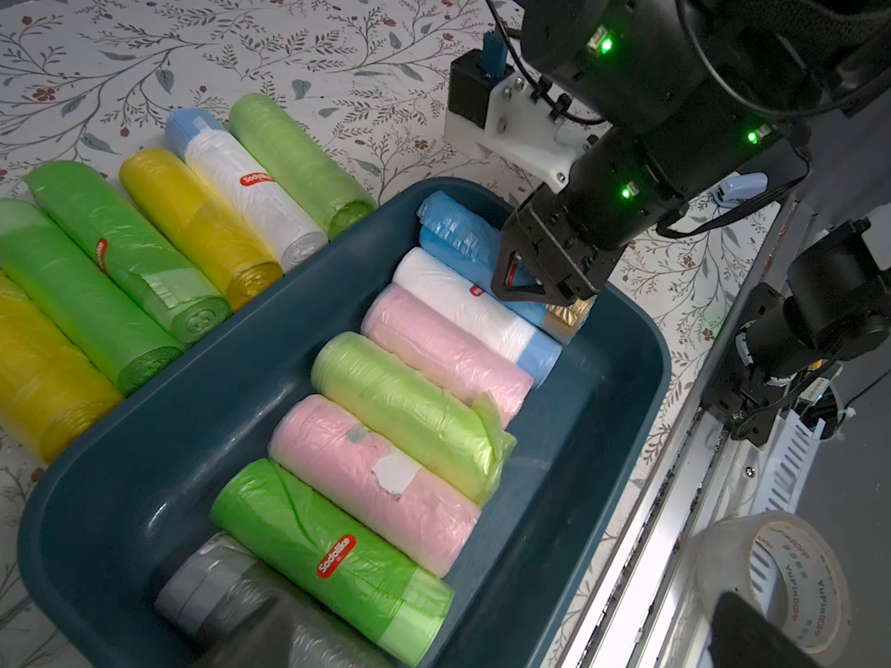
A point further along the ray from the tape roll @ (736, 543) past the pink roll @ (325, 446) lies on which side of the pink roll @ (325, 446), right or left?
Left
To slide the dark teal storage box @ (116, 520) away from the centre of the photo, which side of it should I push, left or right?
Right
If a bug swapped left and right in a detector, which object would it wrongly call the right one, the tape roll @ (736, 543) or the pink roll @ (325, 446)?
The pink roll
